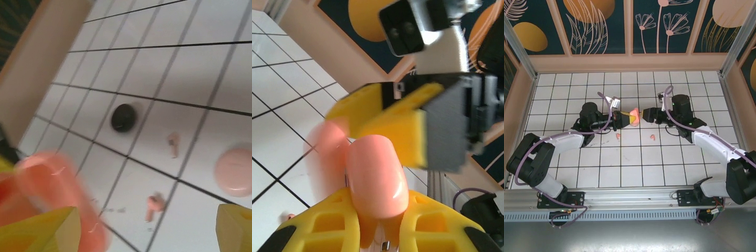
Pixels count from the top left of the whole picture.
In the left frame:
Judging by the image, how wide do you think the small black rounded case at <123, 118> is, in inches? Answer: ~1.7 in
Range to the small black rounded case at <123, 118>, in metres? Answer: ~0.392 m
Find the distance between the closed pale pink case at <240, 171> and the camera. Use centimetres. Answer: ~24.0 cm
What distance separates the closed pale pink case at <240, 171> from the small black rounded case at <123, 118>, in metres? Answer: ~0.206 m
